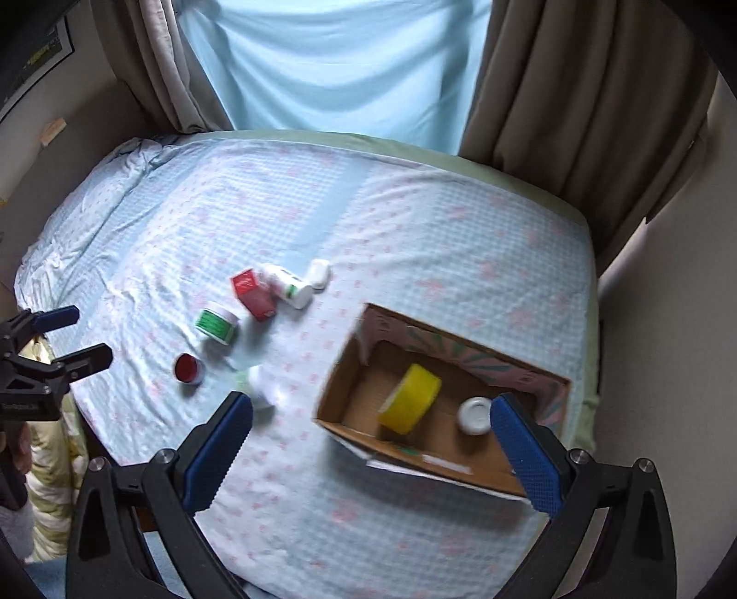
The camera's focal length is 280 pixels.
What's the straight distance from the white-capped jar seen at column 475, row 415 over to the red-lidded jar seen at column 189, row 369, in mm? 450 millimetres or so.
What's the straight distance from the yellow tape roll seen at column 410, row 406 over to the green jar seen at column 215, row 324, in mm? 319 millimetres or so.
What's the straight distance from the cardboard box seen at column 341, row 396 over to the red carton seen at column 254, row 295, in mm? 195 millimetres or so.
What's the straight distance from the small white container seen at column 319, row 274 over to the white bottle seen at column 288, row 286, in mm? 64 millimetres or so.
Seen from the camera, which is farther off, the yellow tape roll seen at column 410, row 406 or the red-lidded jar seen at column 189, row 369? The red-lidded jar, it's more distant.
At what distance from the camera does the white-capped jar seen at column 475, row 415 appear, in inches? I'd say 13.4 inches.
